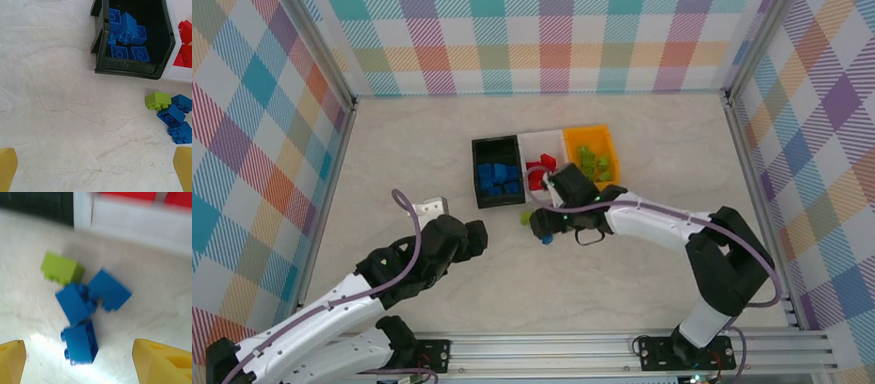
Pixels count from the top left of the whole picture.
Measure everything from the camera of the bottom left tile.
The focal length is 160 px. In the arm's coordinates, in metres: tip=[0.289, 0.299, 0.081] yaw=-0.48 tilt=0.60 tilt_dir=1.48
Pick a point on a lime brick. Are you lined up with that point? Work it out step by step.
Lime brick: pixel (61, 268)
Spot straight below the gripper: (90, 334)
Offset right in the image ≈ -0.023 m
Offset up in the image ≈ 0.057 m
Image right, in the arm's axes = (cos(yaw), sin(yaw)) = (cos(-0.48), sin(-0.48)) = (0.887, -0.462)
Image up, in the arm's axes = (-sin(yaw), cos(yaw)) = (0.462, 0.887)
Move = offset right · image right + offset up · image up = -0.023 · (0.887, -0.462) + 0.057 · (0.462, 0.887) = (0.006, 0.061) m
New position = tip + move = (0.289, 0.299) + (0.006, 0.061) = (0.295, 0.360) m
Length of the move = √(0.006² + 0.061²) = 0.061 m
Lined up (within 0.02 m)? 0.061 ≥ 0.02, so no
